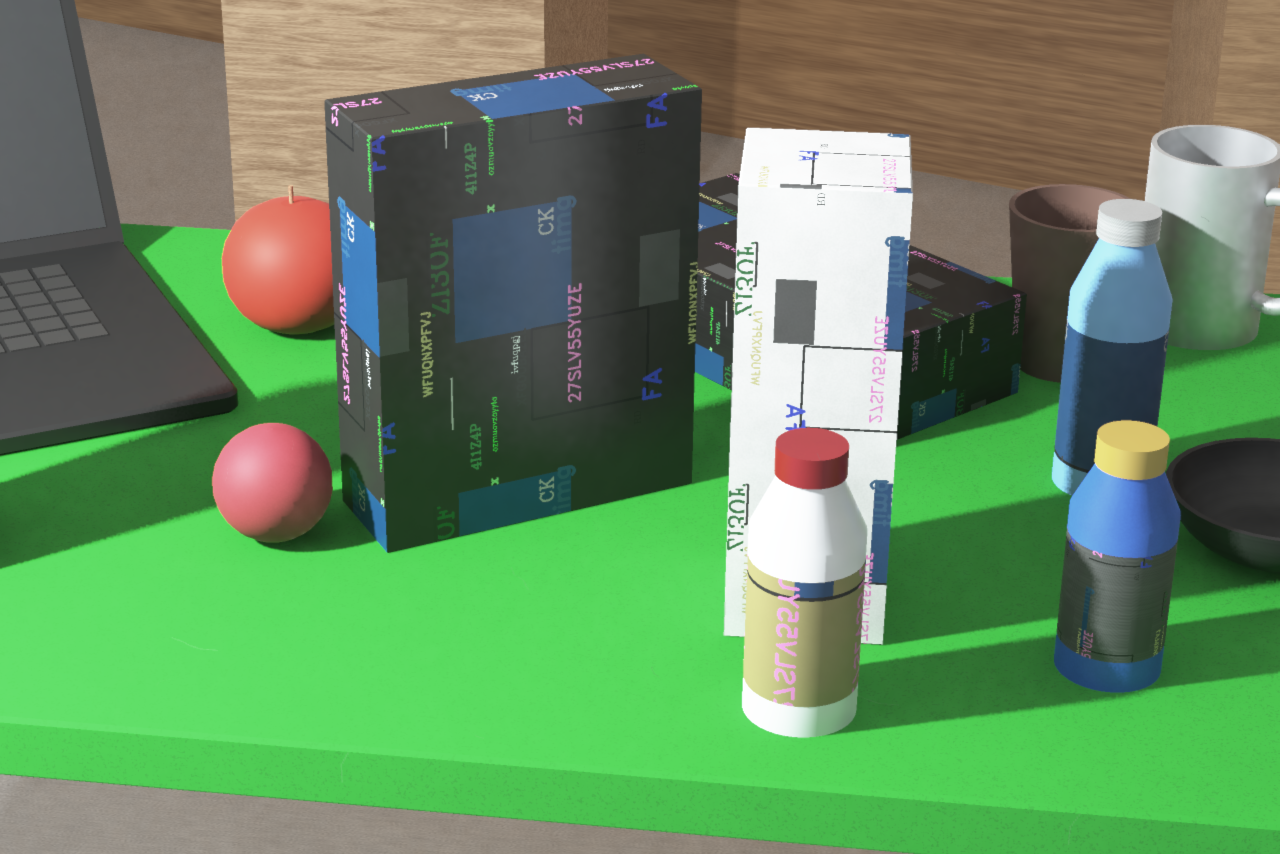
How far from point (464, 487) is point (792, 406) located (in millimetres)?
196

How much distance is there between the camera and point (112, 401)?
4.183 feet

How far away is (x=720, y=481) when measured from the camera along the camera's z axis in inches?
48.38

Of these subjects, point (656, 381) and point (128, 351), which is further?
point (128, 351)

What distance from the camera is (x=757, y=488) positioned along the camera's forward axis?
1.059 metres

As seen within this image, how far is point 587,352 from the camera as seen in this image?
3.818 feet

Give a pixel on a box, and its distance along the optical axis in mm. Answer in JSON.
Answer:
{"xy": [514, 294], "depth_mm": 1132}

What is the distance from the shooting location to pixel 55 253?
145.6 cm

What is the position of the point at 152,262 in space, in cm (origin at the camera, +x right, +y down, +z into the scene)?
(-29.5, -10.0, 147.6)

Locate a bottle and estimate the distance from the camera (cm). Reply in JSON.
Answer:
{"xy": [1119, 563], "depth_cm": 102.8}

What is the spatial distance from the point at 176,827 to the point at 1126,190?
6.906 feet

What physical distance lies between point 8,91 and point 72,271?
121 millimetres

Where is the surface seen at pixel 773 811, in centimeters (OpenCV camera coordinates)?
(5.5, 15.7, 99.7)

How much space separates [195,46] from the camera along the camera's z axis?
4.617 meters

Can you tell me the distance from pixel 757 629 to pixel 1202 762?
19.2cm

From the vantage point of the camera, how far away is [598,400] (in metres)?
1.178

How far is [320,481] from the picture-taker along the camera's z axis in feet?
3.759

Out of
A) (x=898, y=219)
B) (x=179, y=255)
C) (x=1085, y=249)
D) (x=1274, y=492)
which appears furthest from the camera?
(x=179, y=255)
